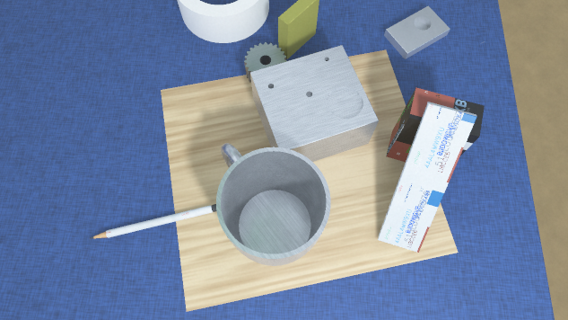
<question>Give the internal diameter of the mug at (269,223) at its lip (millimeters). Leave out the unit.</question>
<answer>85</answer>
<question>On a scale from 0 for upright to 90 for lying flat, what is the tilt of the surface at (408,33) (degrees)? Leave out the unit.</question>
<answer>90</answer>
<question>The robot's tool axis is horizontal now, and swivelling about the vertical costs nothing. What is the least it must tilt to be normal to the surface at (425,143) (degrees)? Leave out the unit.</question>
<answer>42</answer>
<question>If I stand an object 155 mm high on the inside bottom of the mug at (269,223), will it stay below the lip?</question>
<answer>no</answer>
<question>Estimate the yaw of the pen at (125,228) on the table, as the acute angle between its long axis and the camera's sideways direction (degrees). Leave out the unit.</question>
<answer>14</answer>
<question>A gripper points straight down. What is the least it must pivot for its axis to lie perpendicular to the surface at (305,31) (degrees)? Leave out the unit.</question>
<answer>90</answer>
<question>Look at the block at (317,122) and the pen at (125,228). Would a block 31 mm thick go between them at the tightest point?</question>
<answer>yes</answer>
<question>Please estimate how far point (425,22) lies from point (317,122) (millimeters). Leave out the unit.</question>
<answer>216</answer>
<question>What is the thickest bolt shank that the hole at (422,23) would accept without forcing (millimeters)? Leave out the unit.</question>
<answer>20</answer>
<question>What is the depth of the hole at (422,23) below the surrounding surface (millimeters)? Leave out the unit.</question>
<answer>11</answer>
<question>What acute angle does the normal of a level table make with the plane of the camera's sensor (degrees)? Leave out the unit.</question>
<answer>69</answer>
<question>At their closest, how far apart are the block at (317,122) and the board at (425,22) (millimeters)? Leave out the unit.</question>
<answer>79</answer>
